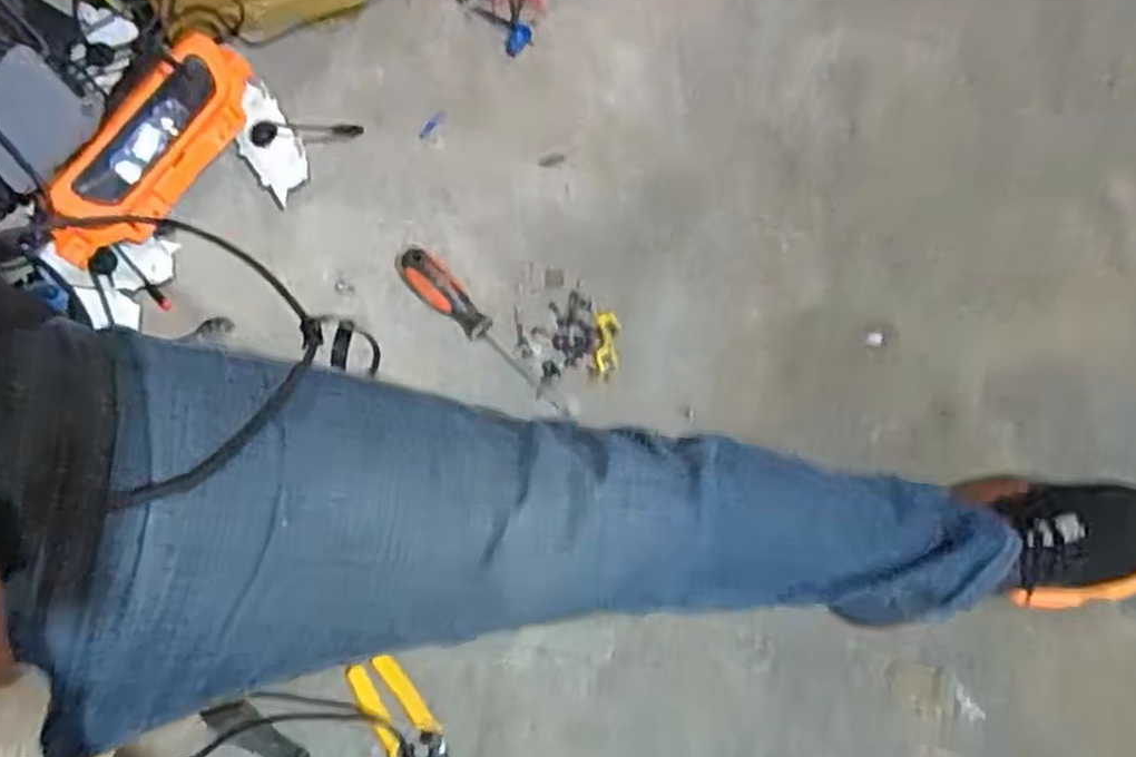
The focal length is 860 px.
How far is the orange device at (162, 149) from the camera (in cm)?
81.0
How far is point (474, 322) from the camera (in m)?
0.828
